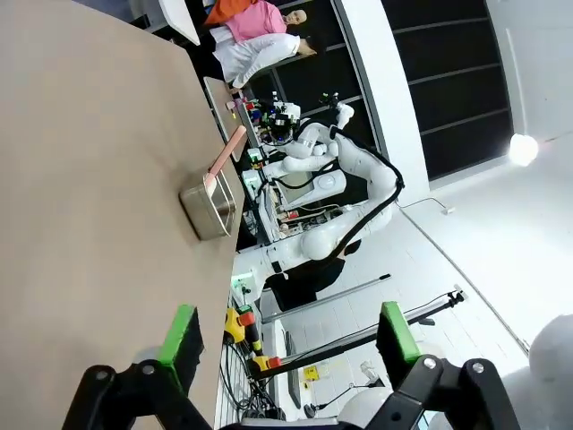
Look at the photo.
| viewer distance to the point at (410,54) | 416 cm. |
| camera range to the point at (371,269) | 411 cm. |
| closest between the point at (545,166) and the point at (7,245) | The point at (7,245). |
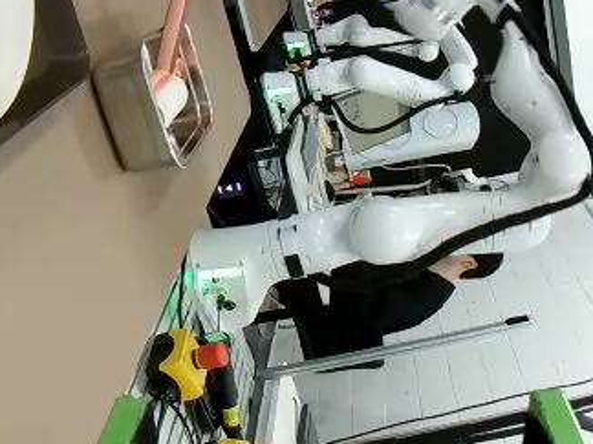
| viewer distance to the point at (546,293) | 407 cm. |
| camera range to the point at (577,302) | 389 cm. |
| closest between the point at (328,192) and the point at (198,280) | The point at (198,280). |
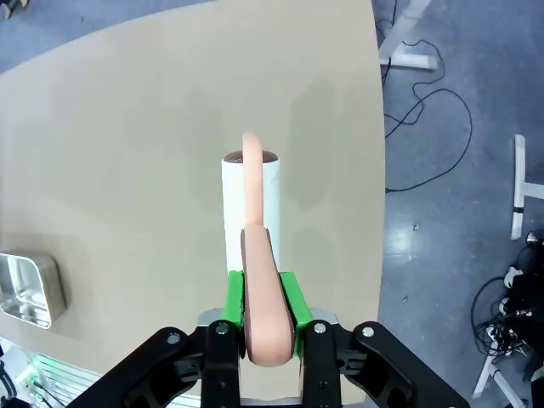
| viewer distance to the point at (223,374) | 9 cm. |
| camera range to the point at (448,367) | 114 cm. |
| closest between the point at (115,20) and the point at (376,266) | The point at (376,266). |
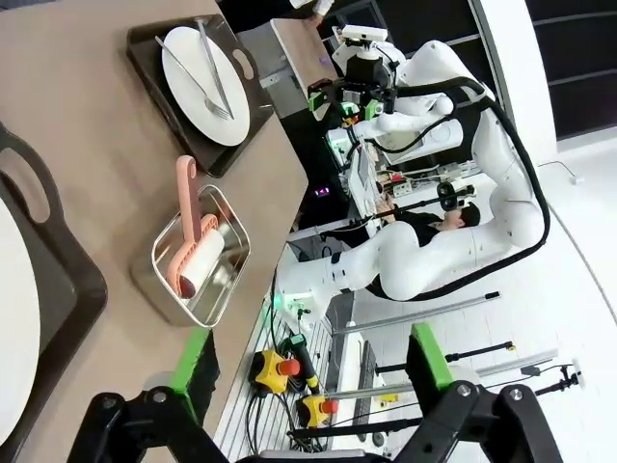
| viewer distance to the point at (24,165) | 26 cm. |
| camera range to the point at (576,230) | 288 cm. |
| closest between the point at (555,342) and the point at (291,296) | The point at (291,296). |
